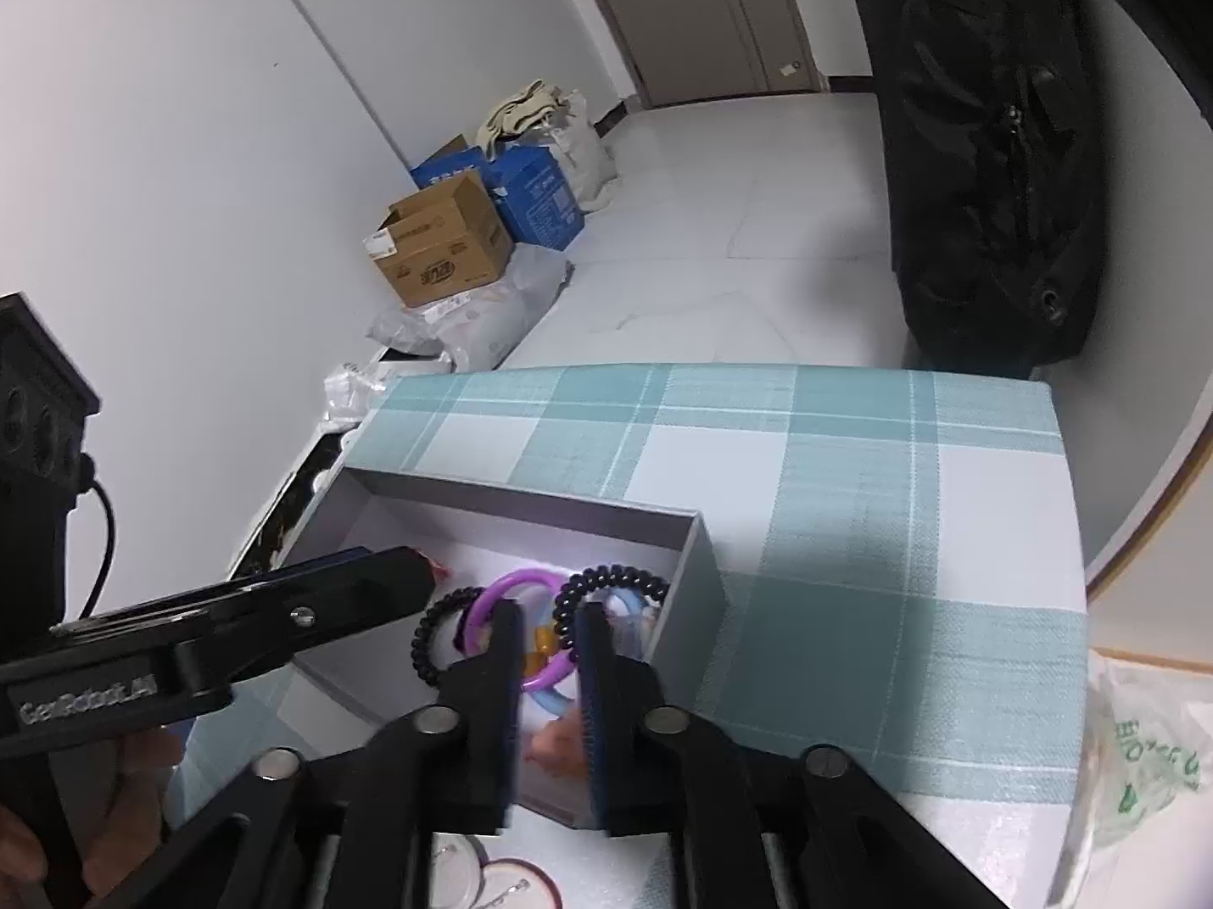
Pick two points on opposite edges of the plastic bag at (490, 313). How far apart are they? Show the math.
True size: about 40.8 cm
Edge pixels: (413, 353), (568, 274)
Size in pixels = sqrt((568 - 413)^2 + (353 - 274)^2) = 174 px
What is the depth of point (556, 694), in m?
0.19
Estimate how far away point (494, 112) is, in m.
1.19
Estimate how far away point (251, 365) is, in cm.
96.4
